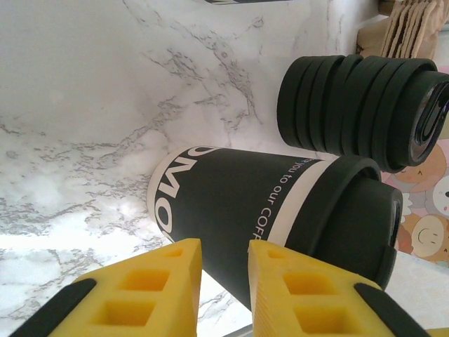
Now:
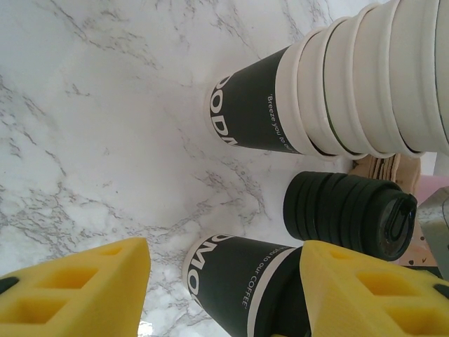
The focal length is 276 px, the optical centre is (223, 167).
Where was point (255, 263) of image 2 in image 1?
[264, 192]
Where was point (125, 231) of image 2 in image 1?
[35, 155]
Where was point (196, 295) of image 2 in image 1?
[168, 233]
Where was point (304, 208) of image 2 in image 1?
[306, 105]
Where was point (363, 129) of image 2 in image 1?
out of view
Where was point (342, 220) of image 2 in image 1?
[361, 118]
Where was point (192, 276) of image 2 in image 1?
[161, 208]
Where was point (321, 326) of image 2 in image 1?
on the gripper
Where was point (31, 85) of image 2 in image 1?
out of view
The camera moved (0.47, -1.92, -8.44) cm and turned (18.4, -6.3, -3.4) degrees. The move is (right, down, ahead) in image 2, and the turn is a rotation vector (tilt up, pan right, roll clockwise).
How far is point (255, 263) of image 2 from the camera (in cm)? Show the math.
Match in image 1: (264, 192)
Lens distortion: small
Without the rotation = (264, 192) rotated by (-18.4, 6.3, 3.4) degrees = (296, 293)
Disparity in x = 296 - 255 = 41 px
Pixels from centre = 296 - 223 = 73 px
Depth = (focal length * move right - pixels from centre * move ahead) / disparity = (276 * 0.47 - 73 * (-8.44)) / 41 = (129.72 - (-616.12)) / 41 = 745.84 / 41 = 18.2 cm
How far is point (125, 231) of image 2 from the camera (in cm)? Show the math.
Match in image 1: (35, 155)
Lens distortion: small
Without the rotation = (35, 155) rotated by (-18.4, 6.3, 3.4) degrees = (70, 233)
Disparity in x = 70 - 125 = -55 px
Pixels from centre = 70 - 223 = -153 px
Depth = (focal length * move right - pixels from centre * move ahead) / disparity = (276 * 0.47 - (-153) * (-8.44)) / (-55) = (129.72 - 1291.32) / (-55) = -1161.6 / (-55) = 21.1 cm
